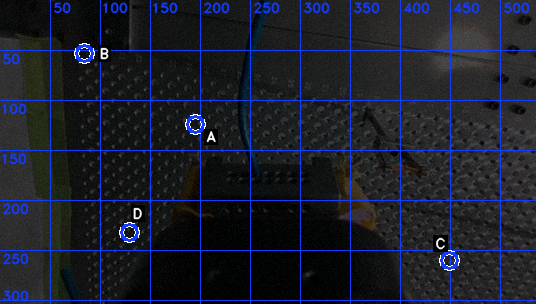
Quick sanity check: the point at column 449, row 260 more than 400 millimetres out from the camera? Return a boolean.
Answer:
true
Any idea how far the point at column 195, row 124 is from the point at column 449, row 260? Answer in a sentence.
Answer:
Taking depth into account, the point at column 195, row 124 and the point at column 449, row 260 are 375 millimetres apart.
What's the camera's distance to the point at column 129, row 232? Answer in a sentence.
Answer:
From the lens, the point at column 129, row 232 is about 533 millimetres away.
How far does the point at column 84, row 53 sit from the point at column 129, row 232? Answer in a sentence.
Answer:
Measured in 3D, the distance from the point at column 129, row 232 to the point at column 84, row 53 is 243 millimetres.
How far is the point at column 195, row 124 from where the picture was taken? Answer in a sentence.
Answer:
The distance from the camera to the point at column 195, row 124 is 467 millimetres.
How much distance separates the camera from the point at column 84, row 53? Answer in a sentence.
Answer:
Looking through the camera, the point at column 84, row 53 is about 448 millimetres away.
